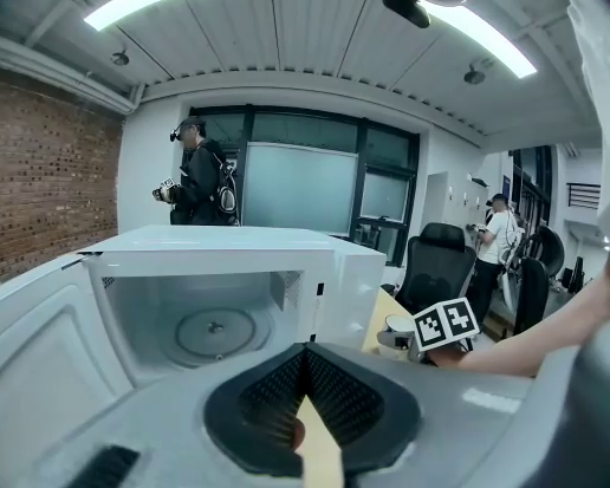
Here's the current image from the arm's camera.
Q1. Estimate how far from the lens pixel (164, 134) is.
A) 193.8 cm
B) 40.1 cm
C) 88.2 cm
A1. A

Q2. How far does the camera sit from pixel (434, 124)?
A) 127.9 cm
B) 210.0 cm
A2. B

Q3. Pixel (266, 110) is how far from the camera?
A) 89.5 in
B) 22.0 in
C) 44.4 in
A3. A

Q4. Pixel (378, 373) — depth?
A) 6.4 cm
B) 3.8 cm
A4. A

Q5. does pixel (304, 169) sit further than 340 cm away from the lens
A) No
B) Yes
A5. A

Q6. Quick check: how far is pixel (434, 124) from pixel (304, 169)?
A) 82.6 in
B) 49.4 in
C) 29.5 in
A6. A

